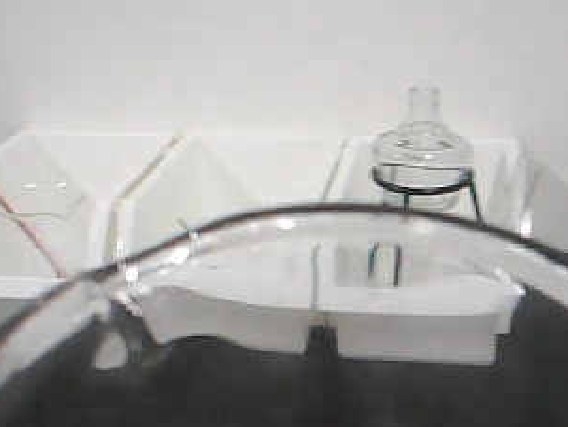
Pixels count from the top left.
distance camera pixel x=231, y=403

Pixel x=231, y=403 appears at a camera distance of 0.157 metres.

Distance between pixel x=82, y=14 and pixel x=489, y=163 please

Taking depth into account, pixel x=82, y=14 and pixel x=489, y=163 are 0.402 metres apart.

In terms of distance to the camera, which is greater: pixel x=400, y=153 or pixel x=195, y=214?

For pixel x=400, y=153 versus pixel x=195, y=214, the deeper object is pixel x=195, y=214.

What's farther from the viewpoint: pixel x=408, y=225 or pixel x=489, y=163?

Checking pixel x=408, y=225 against pixel x=489, y=163, the farther from the camera turns out to be pixel x=489, y=163.

